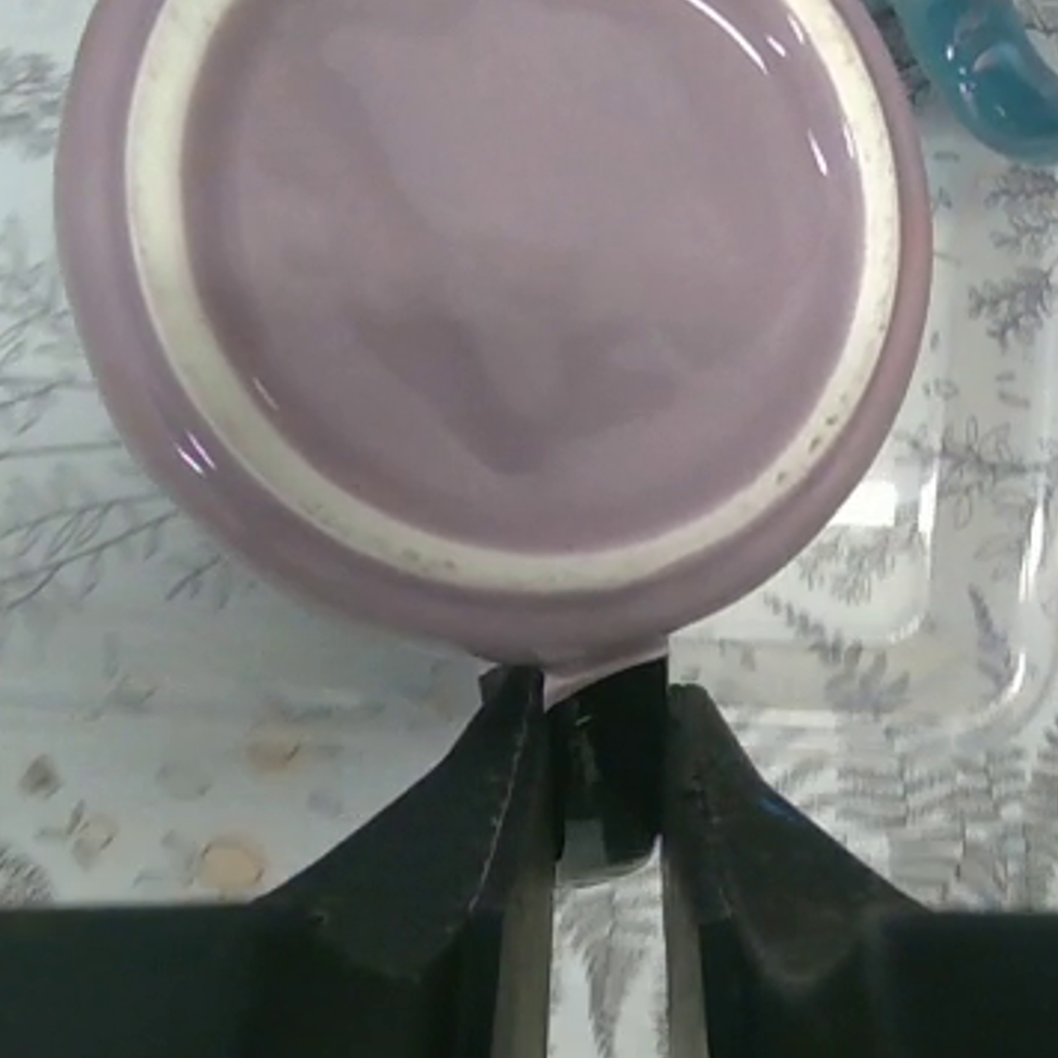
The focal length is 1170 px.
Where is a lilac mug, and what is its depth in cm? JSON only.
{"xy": [497, 200], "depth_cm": 10.8}
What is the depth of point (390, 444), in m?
0.107
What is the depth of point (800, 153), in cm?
11.4
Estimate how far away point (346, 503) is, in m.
0.106
